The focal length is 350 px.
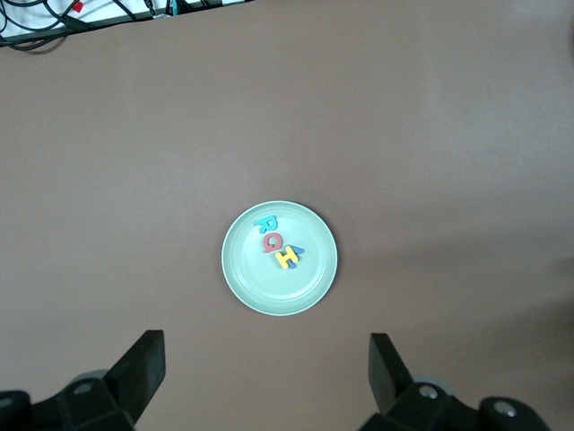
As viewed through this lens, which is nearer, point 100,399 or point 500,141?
point 100,399

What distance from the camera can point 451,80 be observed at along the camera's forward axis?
23.26 inches

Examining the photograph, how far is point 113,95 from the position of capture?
24.37 inches

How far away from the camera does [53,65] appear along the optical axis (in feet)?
2.038

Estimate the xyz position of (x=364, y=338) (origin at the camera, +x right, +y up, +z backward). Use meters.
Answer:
(0.135, -0.213, -0.624)

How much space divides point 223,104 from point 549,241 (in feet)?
2.022

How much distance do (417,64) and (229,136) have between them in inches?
13.70

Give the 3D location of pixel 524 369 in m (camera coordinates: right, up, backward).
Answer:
(0.418, -0.268, -0.615)

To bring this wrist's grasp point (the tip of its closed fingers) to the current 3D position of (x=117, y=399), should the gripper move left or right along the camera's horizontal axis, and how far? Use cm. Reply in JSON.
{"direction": "left", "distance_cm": 4.5}

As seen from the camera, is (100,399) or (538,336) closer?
(100,399)

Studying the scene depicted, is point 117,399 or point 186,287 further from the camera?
point 186,287

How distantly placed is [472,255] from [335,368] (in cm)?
31.5

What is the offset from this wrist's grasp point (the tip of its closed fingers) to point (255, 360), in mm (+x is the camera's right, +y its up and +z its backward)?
(-53, -196, -471)

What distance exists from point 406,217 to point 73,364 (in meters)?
0.674

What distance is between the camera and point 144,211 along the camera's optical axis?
0.628 m

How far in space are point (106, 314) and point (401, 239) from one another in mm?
557

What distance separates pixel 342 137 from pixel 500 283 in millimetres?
379

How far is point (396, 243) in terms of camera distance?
2.005ft

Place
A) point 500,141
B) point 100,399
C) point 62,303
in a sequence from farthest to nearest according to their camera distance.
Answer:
point 62,303 → point 500,141 → point 100,399

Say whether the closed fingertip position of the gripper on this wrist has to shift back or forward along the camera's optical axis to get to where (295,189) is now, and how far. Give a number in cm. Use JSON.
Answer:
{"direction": "forward", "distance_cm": 45.0}

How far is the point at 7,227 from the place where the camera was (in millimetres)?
642

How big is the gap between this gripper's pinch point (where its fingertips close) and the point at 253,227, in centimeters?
45.5

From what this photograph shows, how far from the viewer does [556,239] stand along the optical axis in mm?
599

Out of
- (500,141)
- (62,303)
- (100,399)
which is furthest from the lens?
(62,303)

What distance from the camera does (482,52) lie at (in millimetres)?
586

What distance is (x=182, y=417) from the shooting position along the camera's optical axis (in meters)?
0.648

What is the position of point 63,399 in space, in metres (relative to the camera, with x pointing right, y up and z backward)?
(-0.066, -0.052, -0.100)
